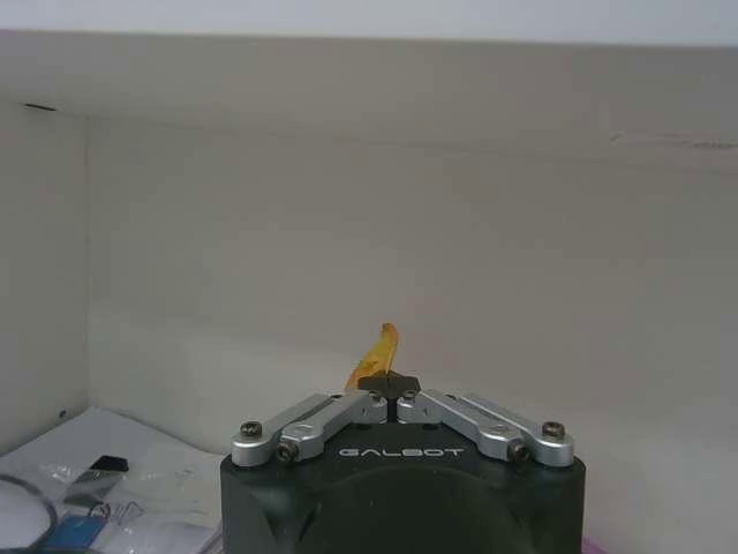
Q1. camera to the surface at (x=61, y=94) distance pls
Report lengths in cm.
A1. 29.6

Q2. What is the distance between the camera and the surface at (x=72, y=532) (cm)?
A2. 31.2

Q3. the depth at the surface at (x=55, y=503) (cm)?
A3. 33.0

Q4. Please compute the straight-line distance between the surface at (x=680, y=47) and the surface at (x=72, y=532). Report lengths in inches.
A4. 16.3

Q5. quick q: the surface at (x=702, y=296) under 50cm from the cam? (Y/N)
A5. Y.

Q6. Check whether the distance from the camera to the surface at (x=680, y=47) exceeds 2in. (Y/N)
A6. Y.

